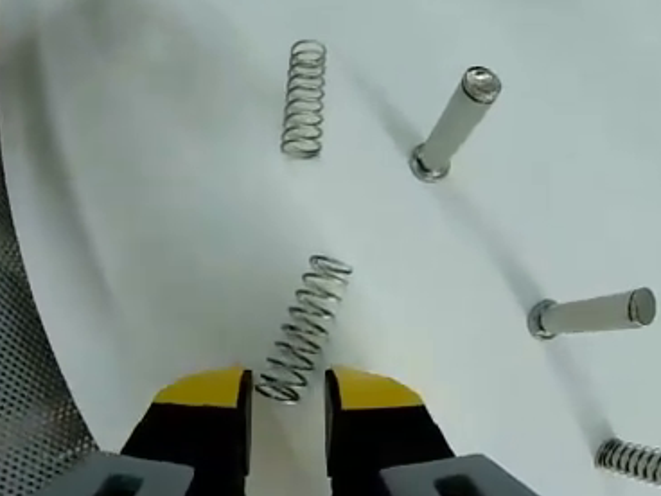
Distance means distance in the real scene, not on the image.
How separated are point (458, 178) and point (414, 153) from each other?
2.2 centimetres

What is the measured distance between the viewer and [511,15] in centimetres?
17.8

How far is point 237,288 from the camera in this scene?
136mm

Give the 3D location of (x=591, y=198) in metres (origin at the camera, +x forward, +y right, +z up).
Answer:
(0.154, 0.130, 0.020)

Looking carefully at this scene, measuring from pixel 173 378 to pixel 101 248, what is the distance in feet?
0.197

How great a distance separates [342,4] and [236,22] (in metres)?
0.056

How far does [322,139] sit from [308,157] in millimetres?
10

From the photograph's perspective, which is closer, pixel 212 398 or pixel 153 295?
pixel 212 398

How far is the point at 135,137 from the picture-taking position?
0.479ft

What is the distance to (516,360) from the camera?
0.136 metres

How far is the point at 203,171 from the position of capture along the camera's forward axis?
14.4cm

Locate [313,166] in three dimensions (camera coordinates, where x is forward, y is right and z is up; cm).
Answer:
(14.8, -0.6, 3.2)

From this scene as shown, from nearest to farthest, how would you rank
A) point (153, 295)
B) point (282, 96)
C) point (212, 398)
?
point (212, 398), point (153, 295), point (282, 96)

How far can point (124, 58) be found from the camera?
0.509 feet

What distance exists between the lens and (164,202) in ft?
0.461

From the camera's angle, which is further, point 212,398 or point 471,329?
point 471,329

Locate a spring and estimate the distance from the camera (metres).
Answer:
(306,322), 0.135 metres

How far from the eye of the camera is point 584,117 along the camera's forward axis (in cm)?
16.5
